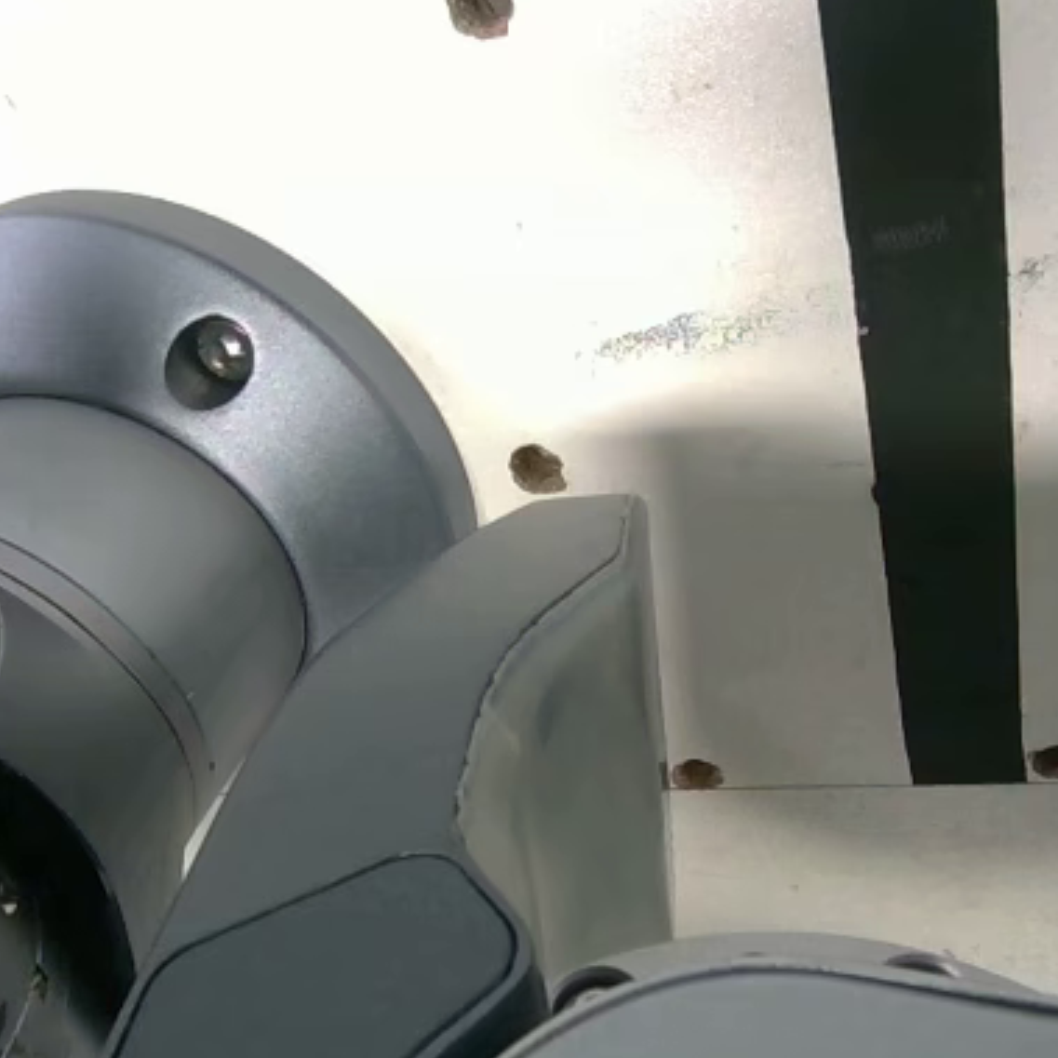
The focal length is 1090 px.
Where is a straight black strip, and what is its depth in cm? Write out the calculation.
Pixel: (936, 355)
Opposite edges: (860, 361), (1008, 354)
Apparent size = √((1008 − 860)² + (361 − 354)²) = 148 px
True size ≈ 2.0 cm
Distance = focal length × true size ÷ apparent size = 1090 × 2.0 ÷ 148 = 14.7 cm
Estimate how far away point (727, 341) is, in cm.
15.6
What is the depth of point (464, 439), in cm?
17.3
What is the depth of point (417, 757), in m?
0.08
